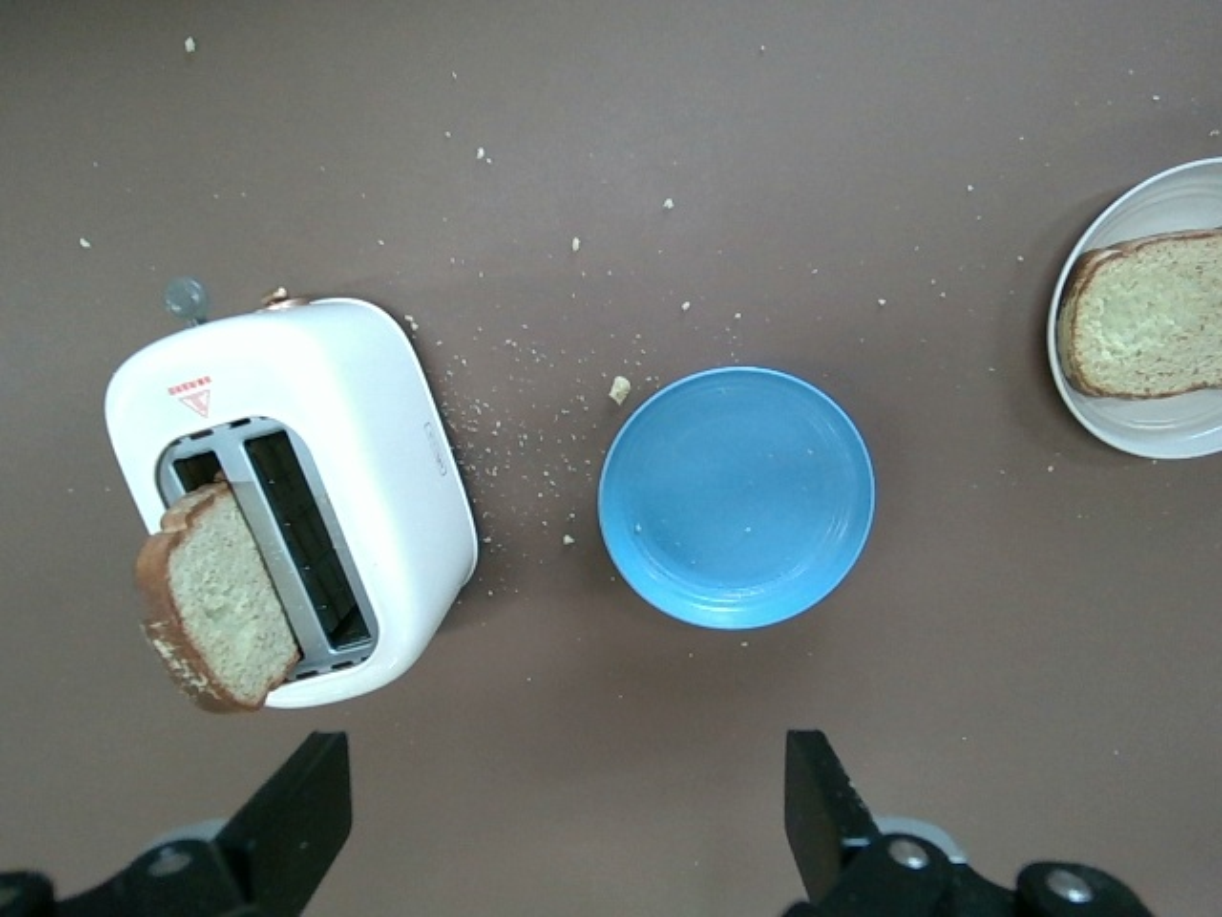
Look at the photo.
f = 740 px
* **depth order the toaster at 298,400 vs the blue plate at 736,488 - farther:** blue plate
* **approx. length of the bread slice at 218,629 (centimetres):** 10.6
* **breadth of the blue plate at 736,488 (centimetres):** 19.7
